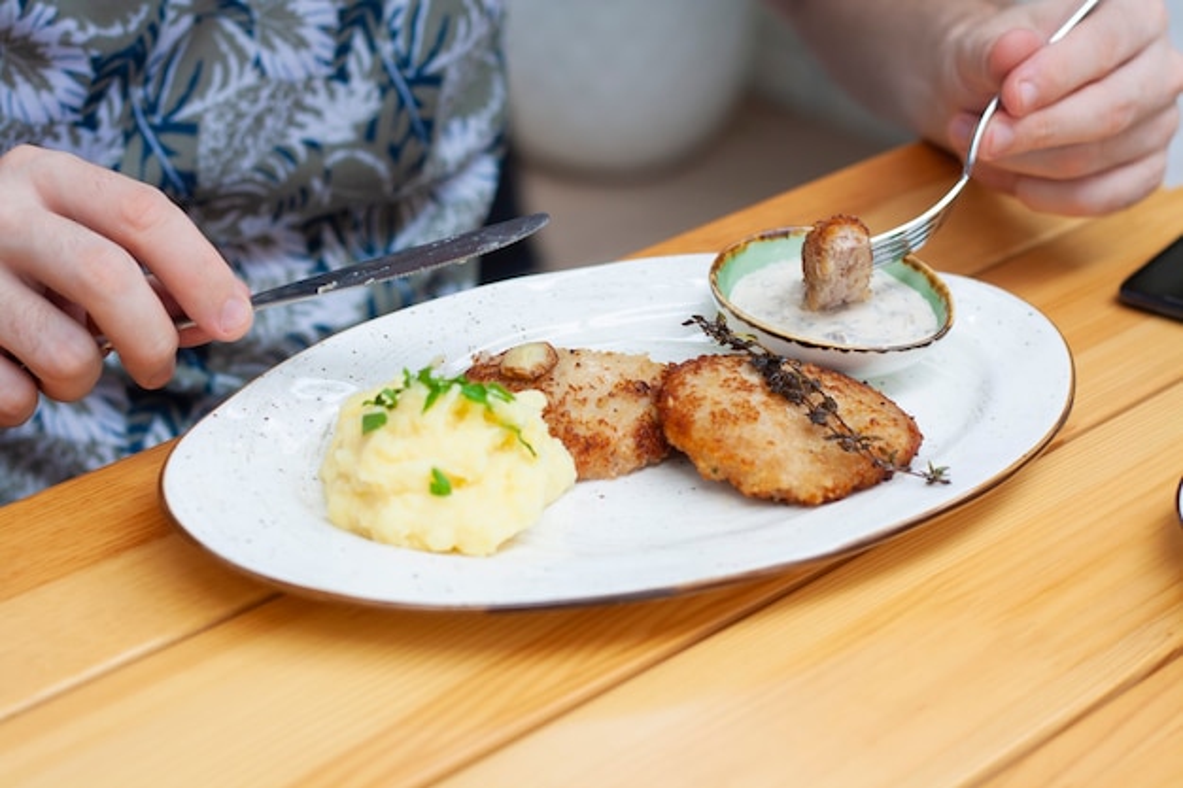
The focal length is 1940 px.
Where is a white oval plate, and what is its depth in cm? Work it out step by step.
Position in the image: (594, 520)
Endpoints: (163, 490), (1070, 407)
Apparent size = sqrt((1070 - 163)^2 + (490 - 407)^2) = 911 px
Physical size ≈ 31.4 cm
Distance from the camera = focal length * physical size / apparent size = 1940 * 31.4 / 911 = 66.9 cm
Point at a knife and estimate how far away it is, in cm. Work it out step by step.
Position in the image: (395, 263)
Endpoints: (101, 346), (547, 222)
Apparent size = sqrt((547 - 101)^2 + (346 - 222)^2) = 463 px
Physical size ≈ 17.2 cm
Distance from the camera = focal length * physical size / apparent size = 1940 * 17.2 / 463 = 72.1 cm
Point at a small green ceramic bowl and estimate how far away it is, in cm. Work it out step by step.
Position in the image: (836, 331)
Endpoints: (711, 280), (947, 333)
Apparent size = sqrt((947 - 711)^2 + (333 - 280)^2) = 242 px
Physical size ≈ 9.5 cm
Distance from the camera = focal length * physical size / apparent size = 1940 * 9.5 / 242 = 76.2 cm
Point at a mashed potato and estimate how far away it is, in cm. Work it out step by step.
Position in the image: (443, 463)
Endpoints: (322, 467), (573, 462)
Apparent size = sqrt((573 - 322)^2 + (467 - 462)^2) = 251 px
Physical size ≈ 8.2 cm
Distance from the camera = focal length * physical size / apparent size = 1940 * 8.2 / 251 = 63.4 cm
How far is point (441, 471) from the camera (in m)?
0.62
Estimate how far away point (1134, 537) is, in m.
0.66
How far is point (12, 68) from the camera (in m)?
0.81
